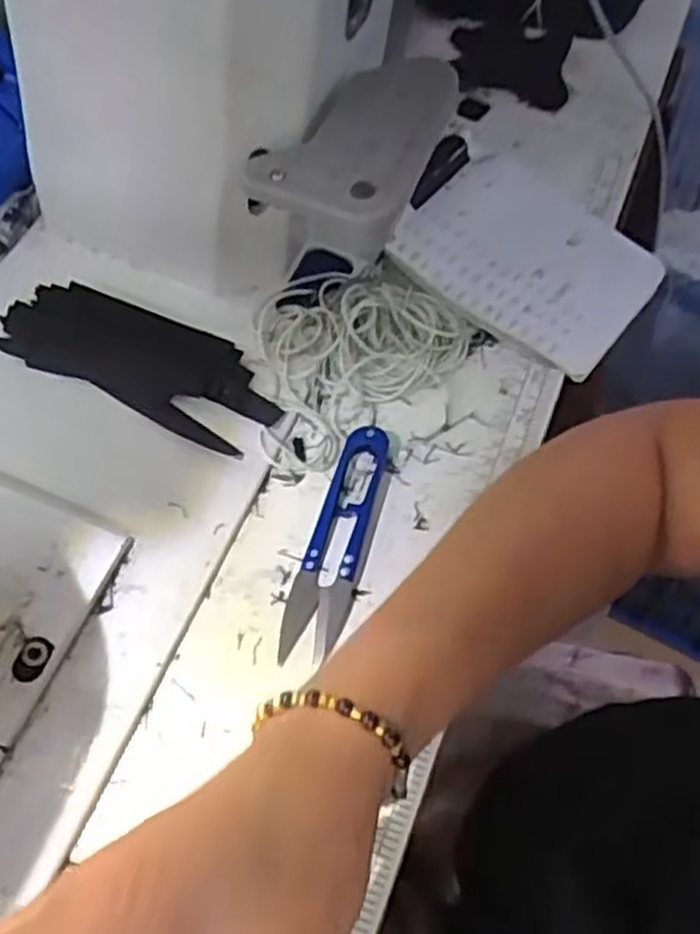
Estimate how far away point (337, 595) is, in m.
0.38
